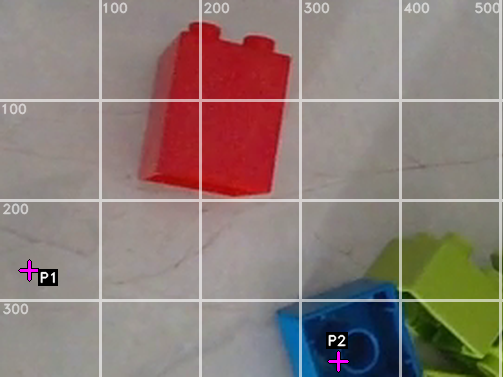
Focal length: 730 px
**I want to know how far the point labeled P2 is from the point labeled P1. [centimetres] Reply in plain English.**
Straight-line distance, the point labeled P2 to the point labeled P1: 9.4 centimeters.

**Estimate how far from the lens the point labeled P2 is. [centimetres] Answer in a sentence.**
Relative to the camera, the point labeled P2 sits at a depth of 21.5 centimeters.

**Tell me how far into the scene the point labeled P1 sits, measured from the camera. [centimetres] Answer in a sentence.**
The depth at the point labeled P1 is 20.5 centimeters.

